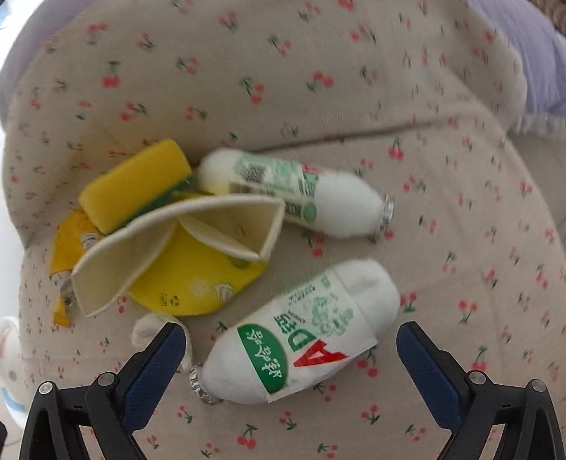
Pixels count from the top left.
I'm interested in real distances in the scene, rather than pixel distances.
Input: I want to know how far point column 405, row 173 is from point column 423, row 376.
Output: I get 175 mm.
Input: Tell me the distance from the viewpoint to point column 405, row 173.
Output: Roughly 200 mm from the viewpoint.
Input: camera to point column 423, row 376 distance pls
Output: It's about 69 mm away.
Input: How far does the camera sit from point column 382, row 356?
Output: Looks like 144 mm.
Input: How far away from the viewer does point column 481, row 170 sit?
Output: Around 188 mm.
